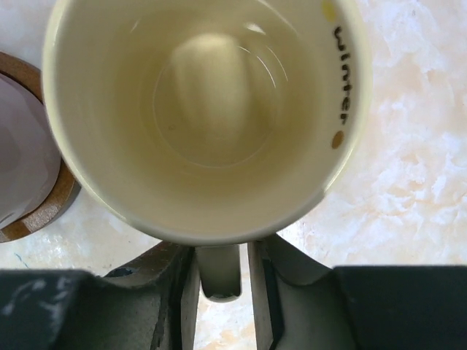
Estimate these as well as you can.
Q1. Robot, how far are your fingertips from the white cup seen at <185, 191> (meters)? Roughly is fine.
A1. The separation between the fingertips and the white cup seen at <185, 191> measures 0.05 metres.

Q2. how far sideways is the mauve cup seen at <30, 154> from the tool tip
I need it in meters. Roughly is fine.
A2. Centering the tool tip on the mauve cup seen at <30, 154> calls for a sideways translation of 0.09 metres to the left.

Q3. By how much should the gripper move forward to bring its tips level with the mauve cup seen at <30, 154> (meters)? Roughly is fine.
A3. Projected onto the approach axis, the distance from the fingertips to the mauve cup seen at <30, 154> comes to 0.01 metres.

